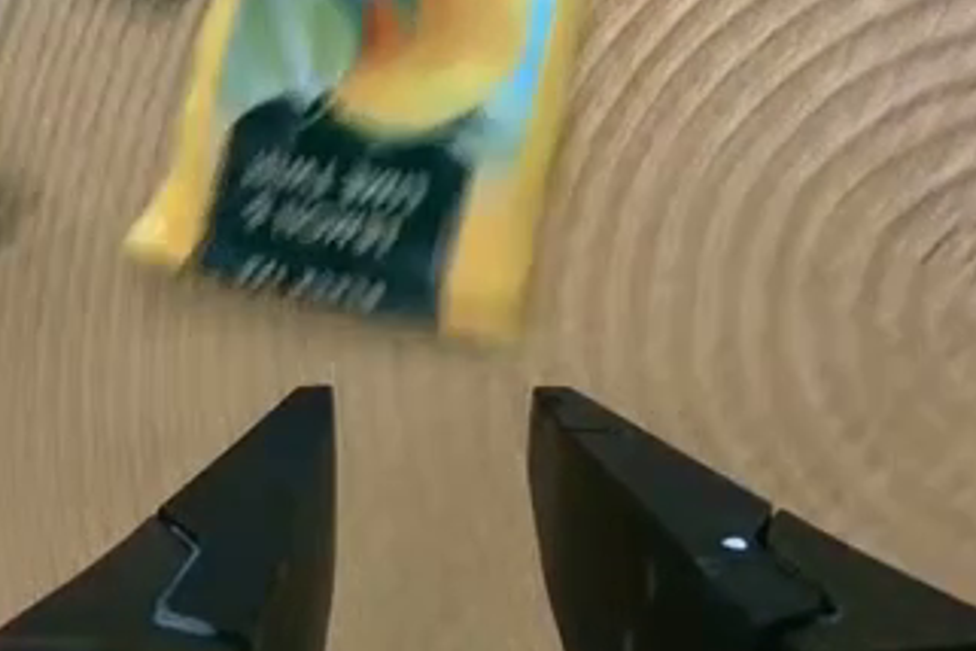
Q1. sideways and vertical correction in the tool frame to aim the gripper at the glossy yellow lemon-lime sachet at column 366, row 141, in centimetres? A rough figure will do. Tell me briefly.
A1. Move 1 cm to the left and 2 cm up.

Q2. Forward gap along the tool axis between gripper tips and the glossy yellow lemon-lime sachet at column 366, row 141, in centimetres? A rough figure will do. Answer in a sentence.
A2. Along the tool axis, the glossy yellow lemon-lime sachet at column 366, row 141 sits beyond the tool tip by 5 cm.

